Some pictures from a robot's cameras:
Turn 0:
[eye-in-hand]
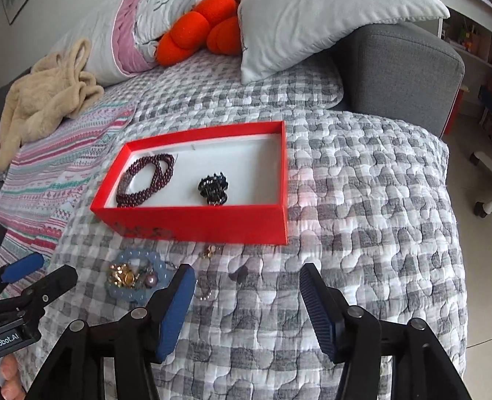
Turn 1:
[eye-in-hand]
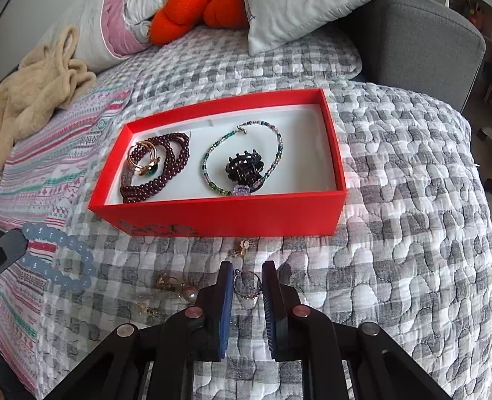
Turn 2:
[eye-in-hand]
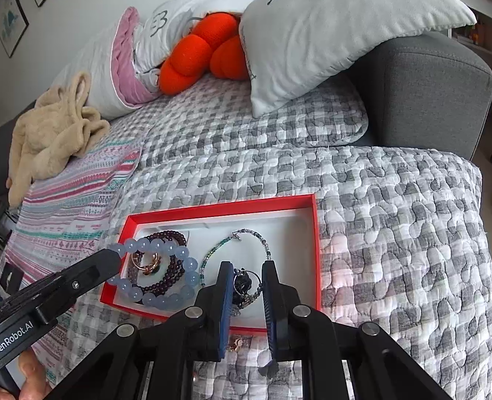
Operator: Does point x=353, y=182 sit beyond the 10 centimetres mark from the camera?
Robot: Yep.
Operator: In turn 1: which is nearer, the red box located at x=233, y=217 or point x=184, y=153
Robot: The red box located at x=233, y=217.
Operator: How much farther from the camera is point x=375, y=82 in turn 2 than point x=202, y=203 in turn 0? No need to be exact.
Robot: 6 centimetres.
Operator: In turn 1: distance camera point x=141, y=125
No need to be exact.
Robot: 19 centimetres.
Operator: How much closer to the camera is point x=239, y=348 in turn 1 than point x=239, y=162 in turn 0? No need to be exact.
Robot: 7 centimetres.
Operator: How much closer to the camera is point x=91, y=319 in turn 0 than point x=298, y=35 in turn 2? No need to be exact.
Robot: 8 centimetres.
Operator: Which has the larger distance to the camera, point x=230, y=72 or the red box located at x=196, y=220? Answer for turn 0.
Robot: Point x=230, y=72.
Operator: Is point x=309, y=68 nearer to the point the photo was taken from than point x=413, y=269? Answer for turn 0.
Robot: Nope.
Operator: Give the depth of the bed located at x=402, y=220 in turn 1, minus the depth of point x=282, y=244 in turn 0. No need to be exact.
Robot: -4 centimetres.
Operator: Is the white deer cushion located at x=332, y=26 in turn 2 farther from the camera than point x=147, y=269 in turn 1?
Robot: Yep.
